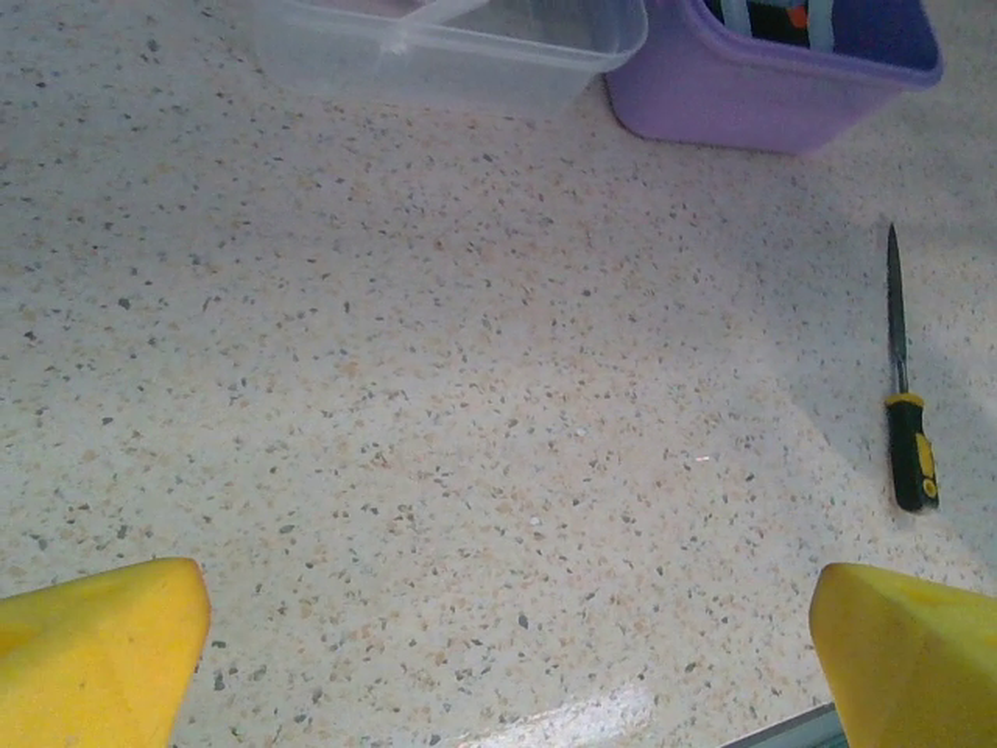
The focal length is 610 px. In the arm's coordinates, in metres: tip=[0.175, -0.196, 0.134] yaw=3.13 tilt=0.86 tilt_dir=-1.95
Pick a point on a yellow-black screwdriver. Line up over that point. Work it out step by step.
Yellow-black screwdriver: at (912, 458)
Spot straight below the gripper: (365, 581)
Gap right in the picture ≈ 0.254 m
Gap up in the picture ≈ 0.056 m
Picture right, in the arm's axes = (cos(yaw), sin(yaw)) = (cos(3.13), sin(3.13)) = (-1.000, 0.012)
Picture up, in the arm's axes = (-sin(yaw), cos(yaw)) = (-0.012, -1.000)
Move = gap right * picture right + gap up * picture up = 0.254 * (-1.000, 0.012) + 0.056 * (-0.012, -1.000) = (-0.255, -0.053) m
Target = tip + move = (0.175, -0.196) + (-0.255, -0.053) = (-0.080, -0.249) m
Length of the move = sqrt((-0.255)^2 + (-0.053)^2) = 0.260 m
Lined up before moving (within 0.02 m)? 0.260 >= 0.02, so no
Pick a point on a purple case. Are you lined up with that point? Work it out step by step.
Purple case: at (704, 84)
Spot straight below the gripper: (365, 581)
Gap right in the picture ≈ 0.123 m
Gap up in the picture ≈ 0.205 m
Picture right, in the arm's axes = (cos(yaw), sin(yaw)) = (cos(3.13), sin(3.13)) = (-1.000, 0.012)
Picture up, in the arm's axes = (-sin(yaw), cos(yaw)) = (-0.012, -1.000)
Move = gap right * picture right + gap up * picture up = 0.123 * (-1.000, 0.012) + 0.205 * (-0.012, -1.000) = (-0.125, -0.204) m
Target = tip + move = (0.175, -0.196) + (-0.125, -0.204) = (0.050, -0.400) m
Length of the move = sqrt((-0.125)^2 + (-0.204)^2) = 0.239 m
Lined up (within 0.02 m)? 0.239 >= 0.02, so no
